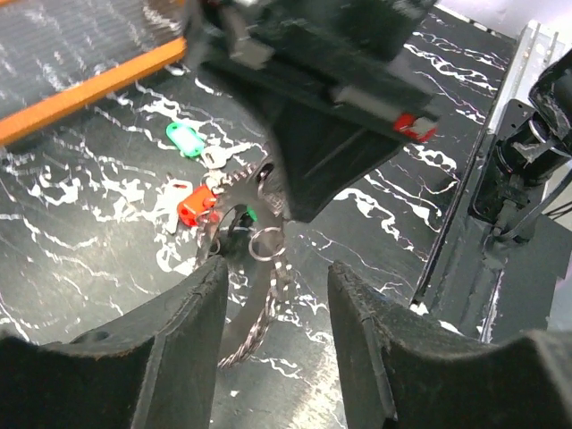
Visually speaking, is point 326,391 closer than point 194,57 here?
No

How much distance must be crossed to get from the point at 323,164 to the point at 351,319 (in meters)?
0.10

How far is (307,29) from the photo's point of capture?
112 mm

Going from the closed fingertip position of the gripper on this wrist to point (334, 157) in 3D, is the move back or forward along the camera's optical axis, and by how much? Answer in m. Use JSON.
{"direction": "forward", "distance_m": 0.034}

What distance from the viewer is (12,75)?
0.39 m

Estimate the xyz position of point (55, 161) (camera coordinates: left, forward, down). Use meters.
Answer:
(0.216, 0.358, -0.050)

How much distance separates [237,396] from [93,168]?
24.2 centimetres

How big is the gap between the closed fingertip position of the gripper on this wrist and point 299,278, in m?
0.20

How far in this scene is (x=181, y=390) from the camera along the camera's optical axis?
3.24 inches

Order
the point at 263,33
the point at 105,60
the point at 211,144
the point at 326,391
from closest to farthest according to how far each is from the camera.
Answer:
the point at 263,33 < the point at 326,391 < the point at 211,144 < the point at 105,60

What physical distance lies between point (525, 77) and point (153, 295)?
555 millimetres

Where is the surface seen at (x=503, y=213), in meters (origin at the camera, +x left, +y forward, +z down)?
(-0.226, 0.401, -0.001)

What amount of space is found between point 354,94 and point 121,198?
0.913ft

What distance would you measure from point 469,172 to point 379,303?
0.40 meters

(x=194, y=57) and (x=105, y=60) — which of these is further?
(x=105, y=60)

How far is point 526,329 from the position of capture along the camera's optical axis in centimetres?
35.9

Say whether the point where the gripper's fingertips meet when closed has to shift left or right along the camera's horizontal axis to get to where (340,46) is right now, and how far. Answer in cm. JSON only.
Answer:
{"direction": "right", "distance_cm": 2.1}

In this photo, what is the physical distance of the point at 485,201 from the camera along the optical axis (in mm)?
414

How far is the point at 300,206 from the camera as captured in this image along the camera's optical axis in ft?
0.69

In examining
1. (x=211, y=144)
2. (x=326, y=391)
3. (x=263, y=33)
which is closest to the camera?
(x=263, y=33)

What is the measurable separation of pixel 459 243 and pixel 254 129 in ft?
0.80

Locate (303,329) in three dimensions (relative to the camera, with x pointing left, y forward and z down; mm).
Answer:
(-15, 326, 97)

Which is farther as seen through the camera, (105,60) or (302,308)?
(105,60)

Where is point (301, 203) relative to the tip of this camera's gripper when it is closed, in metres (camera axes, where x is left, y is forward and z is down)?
(-0.012, 0.059, -0.025)

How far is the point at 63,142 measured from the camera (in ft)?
1.21

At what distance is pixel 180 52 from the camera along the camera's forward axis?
0.42 metres

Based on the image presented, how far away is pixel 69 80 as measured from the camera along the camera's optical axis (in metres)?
0.40
